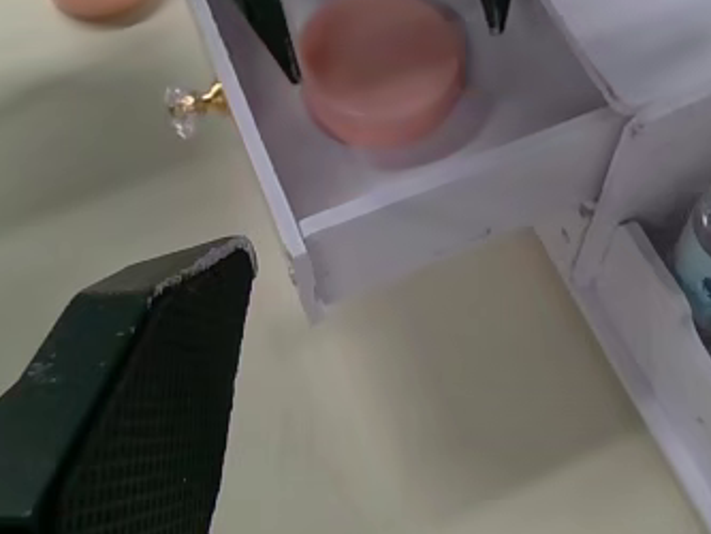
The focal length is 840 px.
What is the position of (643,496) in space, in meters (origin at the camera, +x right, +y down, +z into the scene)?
(0.101, 0.080, 0.292)

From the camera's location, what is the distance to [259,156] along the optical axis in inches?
9.08

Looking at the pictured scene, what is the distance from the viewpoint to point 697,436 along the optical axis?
10.73 inches

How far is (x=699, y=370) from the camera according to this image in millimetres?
254

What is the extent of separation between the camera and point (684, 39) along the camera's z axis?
0.757 feet

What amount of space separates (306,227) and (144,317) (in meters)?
0.15

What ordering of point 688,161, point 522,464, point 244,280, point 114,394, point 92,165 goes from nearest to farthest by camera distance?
point 114,394
point 244,280
point 688,161
point 522,464
point 92,165

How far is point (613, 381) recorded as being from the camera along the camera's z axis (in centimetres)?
31.0

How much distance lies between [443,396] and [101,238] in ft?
0.49

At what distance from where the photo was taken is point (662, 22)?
23.4 cm

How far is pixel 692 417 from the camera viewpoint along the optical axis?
0.27 metres

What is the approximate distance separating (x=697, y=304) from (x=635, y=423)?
0.06 m

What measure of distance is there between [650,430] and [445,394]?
0.07 m

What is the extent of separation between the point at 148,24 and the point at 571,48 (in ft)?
0.73

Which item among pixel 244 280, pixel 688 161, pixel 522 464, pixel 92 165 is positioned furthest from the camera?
pixel 92 165

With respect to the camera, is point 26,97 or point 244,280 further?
point 26,97

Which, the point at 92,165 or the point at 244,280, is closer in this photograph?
the point at 244,280

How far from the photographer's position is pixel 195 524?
8.6 cm

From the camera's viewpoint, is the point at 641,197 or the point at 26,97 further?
the point at 26,97

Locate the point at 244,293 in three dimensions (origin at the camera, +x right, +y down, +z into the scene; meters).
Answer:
(-0.012, 0.003, 0.100)

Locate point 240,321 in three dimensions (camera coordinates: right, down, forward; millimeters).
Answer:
(-13, 6, 99)

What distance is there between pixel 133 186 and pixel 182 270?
0.29 m

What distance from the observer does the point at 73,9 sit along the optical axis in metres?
0.40
